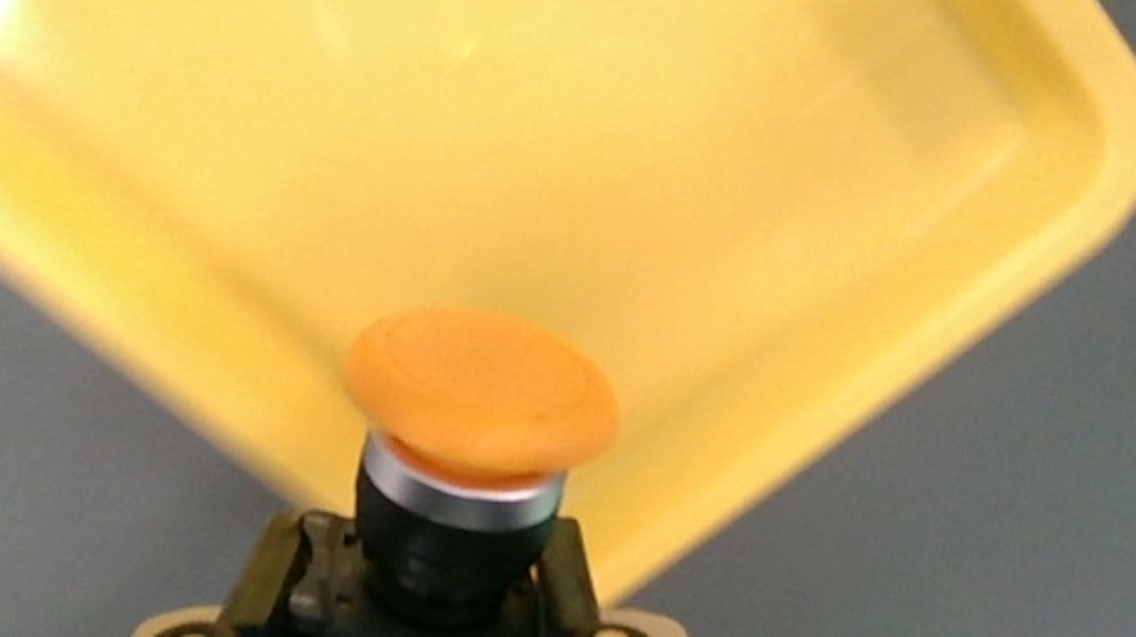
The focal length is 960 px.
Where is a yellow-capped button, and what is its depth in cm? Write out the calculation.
Location: (485, 392)
Edge pixels: (355, 395), (613, 395)
Apparent size = 613 - 355 = 258 px
Actual size ≈ 3.6 cm
Depth = focal length · actual size / apparent size = 960 · 3.6 / 258 = 13.4 cm
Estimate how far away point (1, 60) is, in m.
0.28
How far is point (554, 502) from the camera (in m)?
0.13
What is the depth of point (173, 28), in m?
0.28
